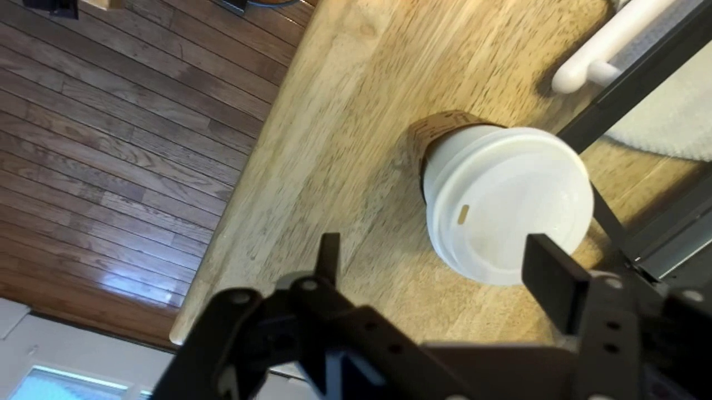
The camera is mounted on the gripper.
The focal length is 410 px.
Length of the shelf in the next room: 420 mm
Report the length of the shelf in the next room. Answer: The shelf in the next room is 420 mm long.
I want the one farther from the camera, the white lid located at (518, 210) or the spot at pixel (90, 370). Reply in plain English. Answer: I'd go with the spot at pixel (90, 370).
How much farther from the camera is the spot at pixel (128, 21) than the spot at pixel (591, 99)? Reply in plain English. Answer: Close to 79 cm.
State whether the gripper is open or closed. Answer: The gripper is open.
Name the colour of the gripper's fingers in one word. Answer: Black
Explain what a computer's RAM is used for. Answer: RAM temporarily holds the data and programs that a computer is actively using.
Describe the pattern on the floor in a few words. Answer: Narrow parallel wooden planks
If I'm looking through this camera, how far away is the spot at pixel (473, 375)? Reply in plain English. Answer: Roughly 9 cm.
